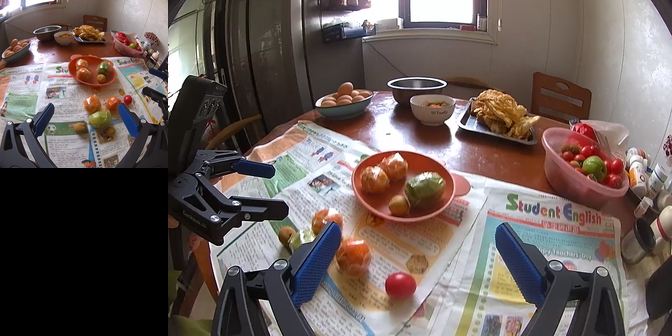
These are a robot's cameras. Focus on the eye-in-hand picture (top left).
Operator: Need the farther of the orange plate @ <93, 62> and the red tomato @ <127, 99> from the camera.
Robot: The orange plate is the farther one.
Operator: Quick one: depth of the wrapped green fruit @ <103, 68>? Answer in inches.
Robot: Close to 9.2 inches.
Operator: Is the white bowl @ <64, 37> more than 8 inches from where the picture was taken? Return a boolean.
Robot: true
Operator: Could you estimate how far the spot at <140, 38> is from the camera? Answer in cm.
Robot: 65.2 centimetres or so.
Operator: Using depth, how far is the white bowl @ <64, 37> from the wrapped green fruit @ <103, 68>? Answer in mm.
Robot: 248 millimetres
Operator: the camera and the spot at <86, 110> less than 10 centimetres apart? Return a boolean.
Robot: false
